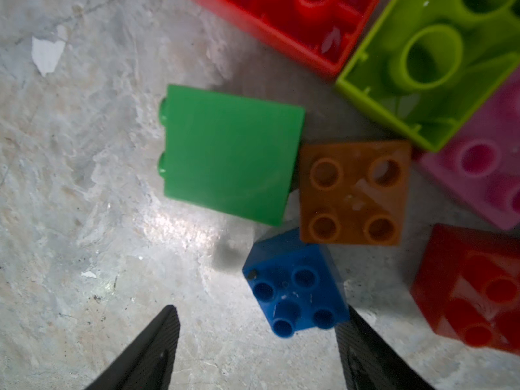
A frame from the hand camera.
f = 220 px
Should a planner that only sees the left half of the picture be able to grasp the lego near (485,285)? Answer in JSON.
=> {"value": "no"}
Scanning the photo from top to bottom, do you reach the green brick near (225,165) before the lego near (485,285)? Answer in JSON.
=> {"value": "yes"}
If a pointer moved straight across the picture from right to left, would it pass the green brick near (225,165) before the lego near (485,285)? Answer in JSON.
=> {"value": "no"}
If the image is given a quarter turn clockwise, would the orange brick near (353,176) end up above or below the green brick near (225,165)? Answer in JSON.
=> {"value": "below"}
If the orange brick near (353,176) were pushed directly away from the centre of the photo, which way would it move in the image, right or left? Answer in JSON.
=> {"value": "right"}
